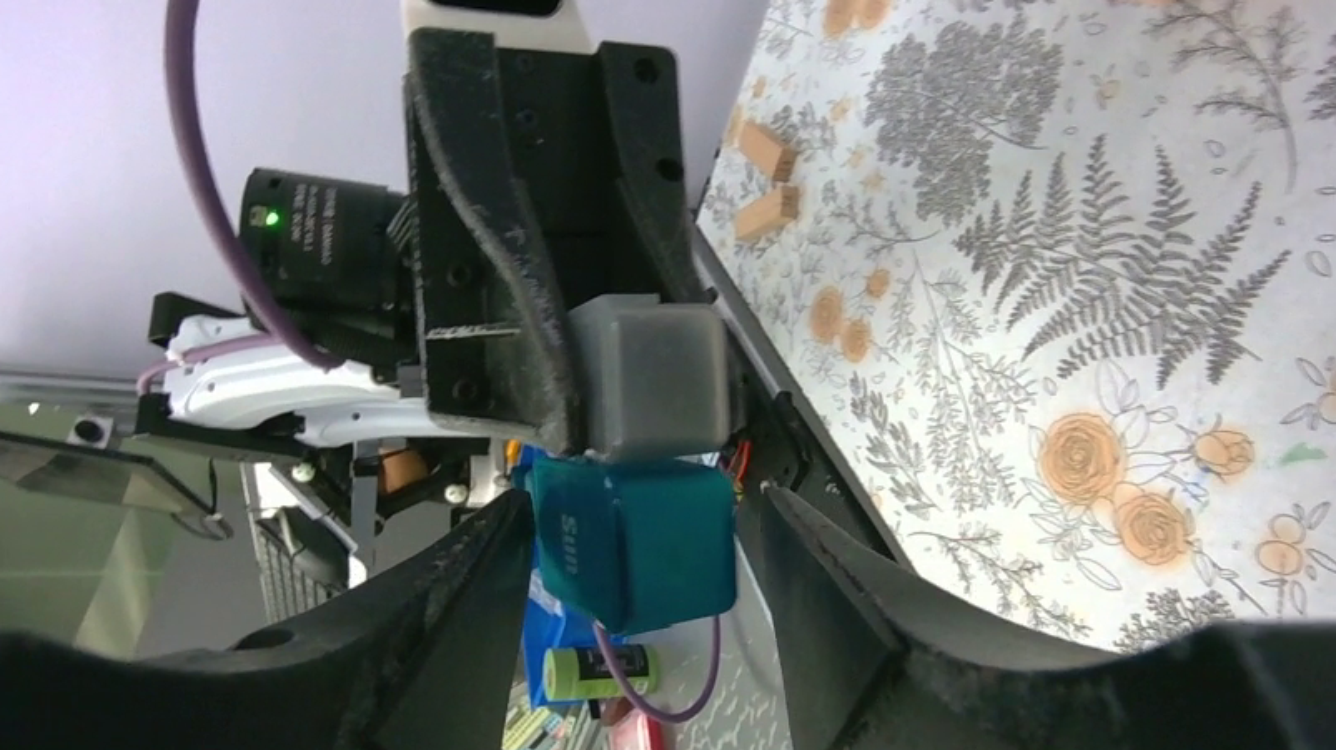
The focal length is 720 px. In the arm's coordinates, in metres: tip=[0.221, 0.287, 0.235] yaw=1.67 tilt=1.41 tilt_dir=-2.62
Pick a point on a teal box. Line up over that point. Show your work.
Teal box: pixel (636, 519)
Going straight down, the gripper lands at: (1325, 521)
Error right in the picture ≈ 0.027 m, after correcting for the viewing angle (in raw pixels, the point is left of the landing spot)
Error up in the picture ≈ -0.008 m
Picture right, in the arm's axes = (cos(yaw), sin(yaw)) = (cos(1.67), sin(1.67)) = (-0.099, 0.995)
Picture up, in the arm's axes = (-sin(yaw), cos(yaw)) = (-0.995, -0.099)
Move = error right × picture right + error up × picture up = 0.027 × (-0.099, 0.995) + (-0.008) × (-0.995, -0.099) = (0.005, 0.028) m
New position = tip + move = (0.221, 0.287) + (0.005, 0.028) = (0.226, 0.315) m
Length of the move = √(0.005² + 0.028²) = 0.028 m
Lined up to begin with (within 0.02 m)? 0.028 ≥ 0.02, so no
